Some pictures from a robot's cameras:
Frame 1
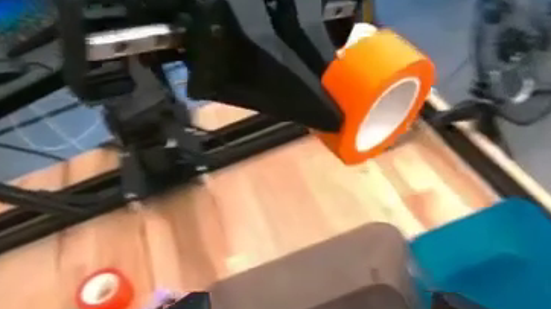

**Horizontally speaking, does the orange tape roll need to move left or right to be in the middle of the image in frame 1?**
left

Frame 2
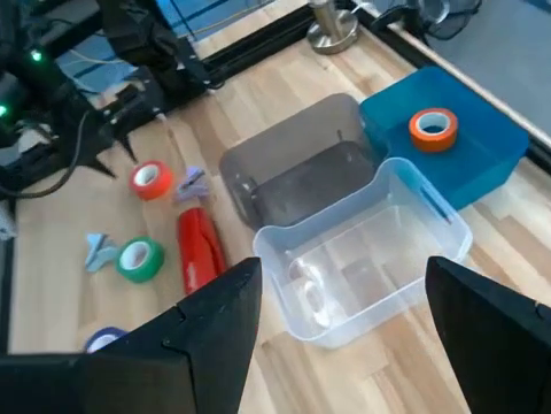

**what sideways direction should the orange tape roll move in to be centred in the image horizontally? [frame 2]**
left

